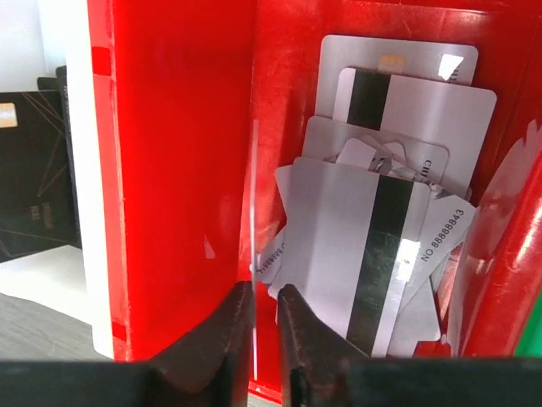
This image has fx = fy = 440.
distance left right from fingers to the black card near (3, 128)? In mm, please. 124 left
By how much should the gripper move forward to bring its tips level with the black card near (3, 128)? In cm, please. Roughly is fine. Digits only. 9
